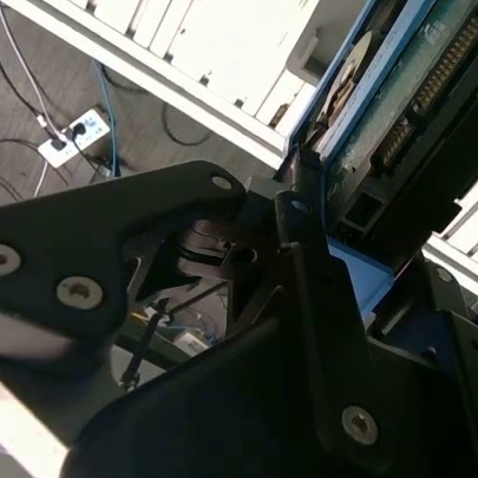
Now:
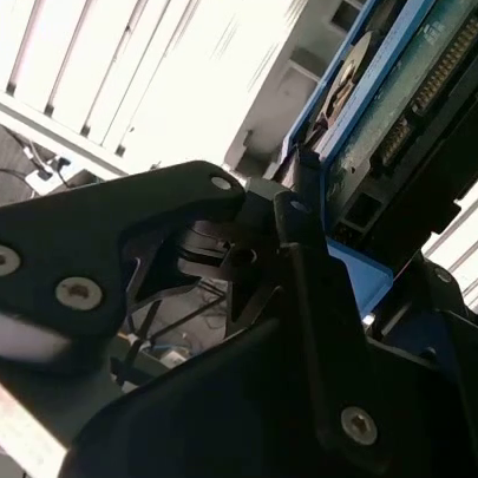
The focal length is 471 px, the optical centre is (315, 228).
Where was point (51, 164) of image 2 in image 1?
[65, 133]
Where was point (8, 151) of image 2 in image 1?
[21, 120]
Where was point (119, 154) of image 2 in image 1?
[168, 60]
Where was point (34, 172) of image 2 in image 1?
[48, 142]
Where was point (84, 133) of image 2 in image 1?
[129, 35]
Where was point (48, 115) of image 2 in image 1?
[90, 12]
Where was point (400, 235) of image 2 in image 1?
moved
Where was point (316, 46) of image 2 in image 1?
out of view
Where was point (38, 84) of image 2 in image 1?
out of view
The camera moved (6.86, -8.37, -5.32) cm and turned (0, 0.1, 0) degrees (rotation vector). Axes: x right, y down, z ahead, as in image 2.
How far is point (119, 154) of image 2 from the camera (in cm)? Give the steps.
Same point in image 1: (168, 60)
Lens distortion: small
Without the rotation = (168, 60) rotated by (0, -0.1, 0) degrees = (167, 60)
Parallax in y = 60 - 154 = -94 px
Pixels from centre = 60 - 228 = -168 px
Depth = (focal length · move down - pixels from centre · move ahead) / parallax = (471 · (-8.37) - (-168) · (-5.32)) / (-94) = (-3942.27 - 893.76) / (-94) = -4836.03 / (-94) = 51.4 cm
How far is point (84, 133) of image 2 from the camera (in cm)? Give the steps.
Same point in image 1: (129, 35)
Lens distortion: small
Without the rotation = (129, 35) rotated by (0, -0.1, 0) degrees = (128, 35)
Parallax in y = 35 - 133 = -98 px
Pixels from centre = 35 - 228 = -193 px
Depth = (focal length · move down - pixels from centre · move ahead) / parallax = (471 · (-8.37) - (-193) · (-5.32)) / (-98) = (-3942.27 - 1026.76) / (-98) = -4969.03 / (-98) = 50.7 cm
